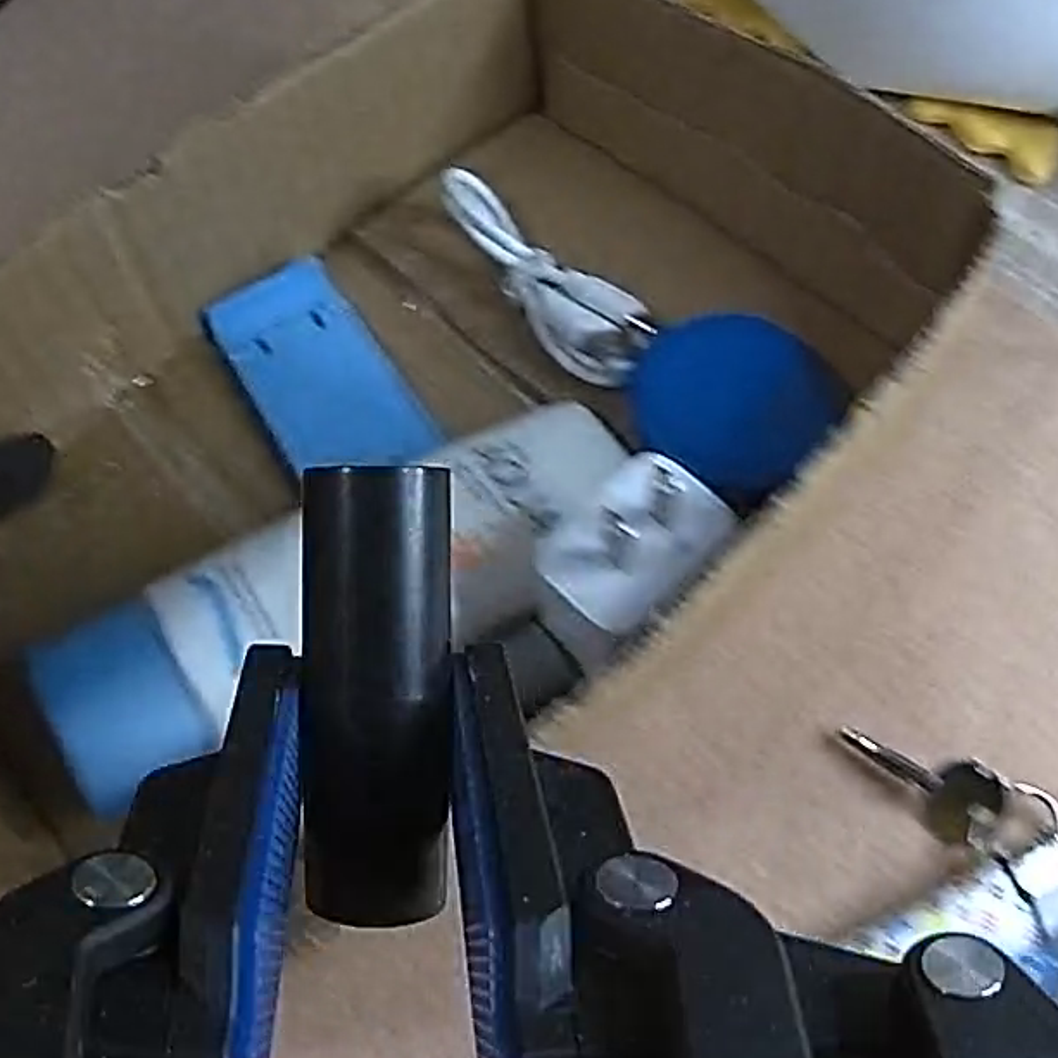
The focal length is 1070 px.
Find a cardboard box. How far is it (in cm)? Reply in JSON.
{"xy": [748, 100], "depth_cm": 26.6}
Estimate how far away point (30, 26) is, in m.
0.434
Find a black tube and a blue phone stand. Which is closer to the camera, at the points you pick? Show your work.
Black tube: at (375, 672), depth ≈ 11.2 cm
Blue phone stand: at (318, 370), depth ≈ 28.4 cm
Comparison: 11.2 < 28.4
Answer: black tube
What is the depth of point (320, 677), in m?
0.114
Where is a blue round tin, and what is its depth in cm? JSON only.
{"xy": [729, 396], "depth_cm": 24.2}
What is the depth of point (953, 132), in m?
0.316
